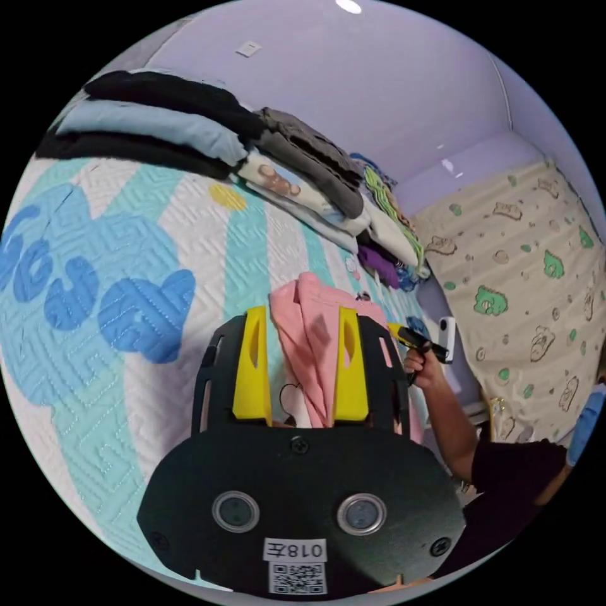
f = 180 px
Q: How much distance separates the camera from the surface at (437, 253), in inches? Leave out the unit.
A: 47.1
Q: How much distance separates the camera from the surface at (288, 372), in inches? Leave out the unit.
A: 10.2
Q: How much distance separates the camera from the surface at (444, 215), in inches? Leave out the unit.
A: 45.3
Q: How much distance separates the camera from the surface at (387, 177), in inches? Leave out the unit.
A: 54.4
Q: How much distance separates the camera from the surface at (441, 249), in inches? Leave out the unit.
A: 46.0
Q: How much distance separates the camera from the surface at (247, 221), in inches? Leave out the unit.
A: 12.9
